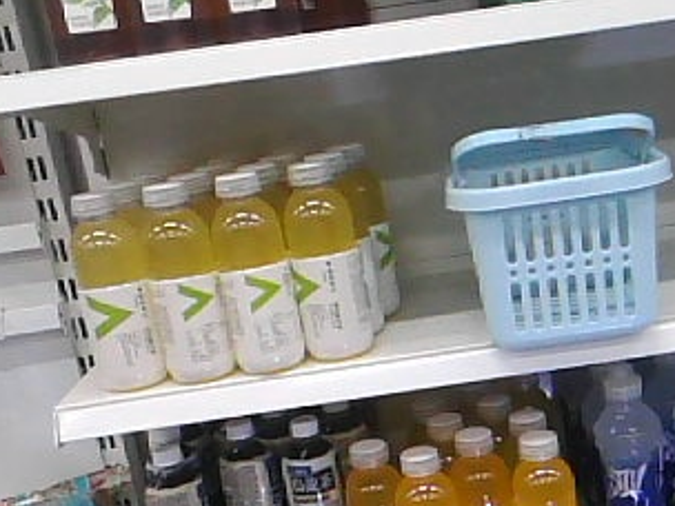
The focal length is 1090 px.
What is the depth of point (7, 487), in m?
1.392
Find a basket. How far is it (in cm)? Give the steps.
Position in the image: (553, 198)
Opposite edges: (472, 244), (653, 221)
Span in the image = √((653 − 472)² + (244 − 221)²) = 182 px
Physical span ≈ 15.8 cm
Distance = focal length × physical span ÷ span in the image = 1090 × 15.8 ÷ 182 = 94.6 cm
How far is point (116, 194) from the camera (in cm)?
102.0
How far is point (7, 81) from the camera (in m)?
0.907
